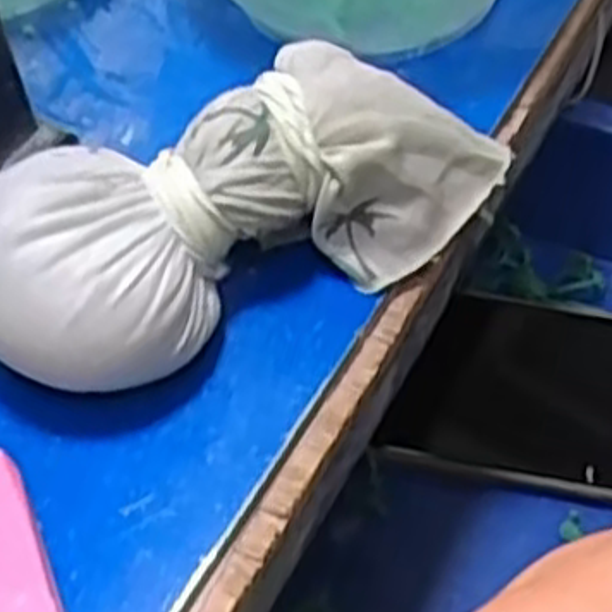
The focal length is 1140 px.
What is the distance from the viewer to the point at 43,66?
0.371m

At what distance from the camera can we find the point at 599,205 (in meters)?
0.449

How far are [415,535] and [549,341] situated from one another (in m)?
0.102

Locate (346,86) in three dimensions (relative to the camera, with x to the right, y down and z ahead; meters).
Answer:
(0.010, -0.057, 0.294)

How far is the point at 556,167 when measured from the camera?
442mm

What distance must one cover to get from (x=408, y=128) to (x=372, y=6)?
0.198 ft

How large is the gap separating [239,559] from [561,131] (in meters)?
0.234

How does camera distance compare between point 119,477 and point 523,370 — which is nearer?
point 119,477

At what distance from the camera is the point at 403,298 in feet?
1.023

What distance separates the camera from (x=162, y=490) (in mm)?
278

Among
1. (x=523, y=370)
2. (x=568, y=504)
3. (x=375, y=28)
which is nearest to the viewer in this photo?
(x=375, y=28)

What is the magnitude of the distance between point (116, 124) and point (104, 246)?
0.318 feet

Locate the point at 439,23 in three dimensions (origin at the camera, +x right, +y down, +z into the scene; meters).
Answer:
(0.041, -0.088, 0.351)

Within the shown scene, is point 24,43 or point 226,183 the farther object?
point 24,43

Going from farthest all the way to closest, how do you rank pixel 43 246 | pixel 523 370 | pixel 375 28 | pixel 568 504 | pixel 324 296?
pixel 523 370
pixel 568 504
pixel 375 28
pixel 324 296
pixel 43 246

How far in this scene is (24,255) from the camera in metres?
0.263

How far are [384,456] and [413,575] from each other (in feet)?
0.143

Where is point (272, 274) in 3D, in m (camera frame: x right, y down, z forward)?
(-0.009, -0.009, 0.314)

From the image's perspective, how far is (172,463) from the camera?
28.2 cm

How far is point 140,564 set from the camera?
0.268 meters

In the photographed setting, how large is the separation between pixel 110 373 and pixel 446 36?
161 mm

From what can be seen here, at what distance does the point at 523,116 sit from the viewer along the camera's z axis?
0.352 meters

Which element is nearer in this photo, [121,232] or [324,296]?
[121,232]
